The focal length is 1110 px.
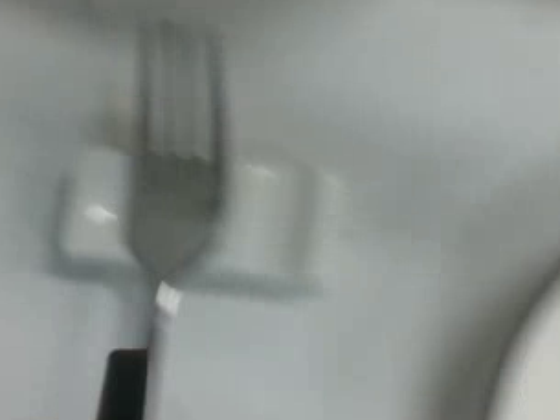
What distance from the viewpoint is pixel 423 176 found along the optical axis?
304 mm

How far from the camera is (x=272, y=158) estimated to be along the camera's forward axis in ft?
0.994

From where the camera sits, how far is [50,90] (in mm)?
319

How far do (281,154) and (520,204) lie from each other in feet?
0.213

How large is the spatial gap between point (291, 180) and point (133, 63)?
61 mm

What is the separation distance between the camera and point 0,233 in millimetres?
311

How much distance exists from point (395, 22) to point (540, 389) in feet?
0.354

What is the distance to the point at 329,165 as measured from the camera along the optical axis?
1.006ft

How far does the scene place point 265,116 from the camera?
311 mm

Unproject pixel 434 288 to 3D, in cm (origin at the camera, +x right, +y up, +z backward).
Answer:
(4.1, -2.1, -29.8)

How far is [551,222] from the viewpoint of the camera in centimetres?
29.8

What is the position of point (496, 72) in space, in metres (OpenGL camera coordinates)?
(0.059, 0.038, -0.309)

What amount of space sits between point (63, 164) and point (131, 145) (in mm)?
20

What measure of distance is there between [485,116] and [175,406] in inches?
4.52

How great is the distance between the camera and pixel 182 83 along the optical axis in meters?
0.308

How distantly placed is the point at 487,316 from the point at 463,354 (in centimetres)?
1.2

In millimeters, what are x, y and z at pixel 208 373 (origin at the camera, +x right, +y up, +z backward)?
(-19, -44, -298)

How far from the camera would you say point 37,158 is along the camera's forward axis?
315mm
